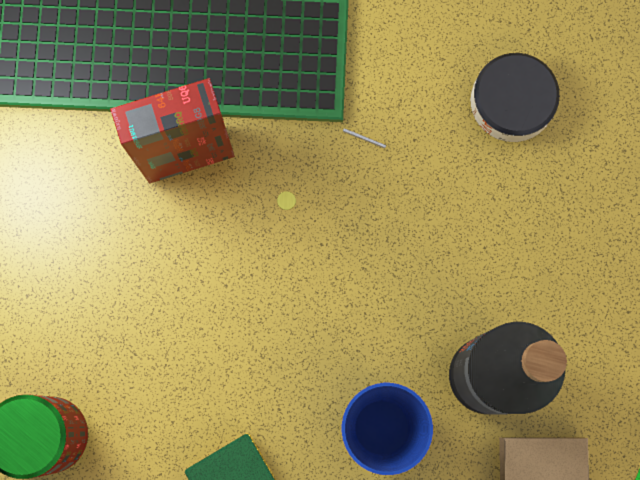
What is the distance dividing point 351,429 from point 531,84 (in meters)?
0.38

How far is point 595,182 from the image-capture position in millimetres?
1180

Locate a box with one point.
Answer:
(173, 131)

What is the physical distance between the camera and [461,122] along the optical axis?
46.83 inches

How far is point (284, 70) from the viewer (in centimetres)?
118.2

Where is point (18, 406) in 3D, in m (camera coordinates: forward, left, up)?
(1.037, 0.267, -0.147)

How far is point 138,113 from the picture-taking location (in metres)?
1.01

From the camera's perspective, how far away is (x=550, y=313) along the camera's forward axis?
1.16 metres

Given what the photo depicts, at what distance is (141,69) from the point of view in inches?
46.45

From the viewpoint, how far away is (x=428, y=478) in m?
1.14

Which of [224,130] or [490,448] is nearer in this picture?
[224,130]

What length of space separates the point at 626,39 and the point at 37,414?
27.15 inches

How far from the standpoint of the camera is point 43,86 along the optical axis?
3.862 feet

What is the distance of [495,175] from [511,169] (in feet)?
0.06

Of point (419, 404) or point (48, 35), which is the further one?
point (48, 35)

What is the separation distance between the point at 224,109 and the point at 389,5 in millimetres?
203

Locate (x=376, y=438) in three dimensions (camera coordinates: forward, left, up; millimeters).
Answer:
(1138, -55, -193)

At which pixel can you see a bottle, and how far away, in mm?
[508, 370], 919 mm

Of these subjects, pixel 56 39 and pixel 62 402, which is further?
pixel 56 39
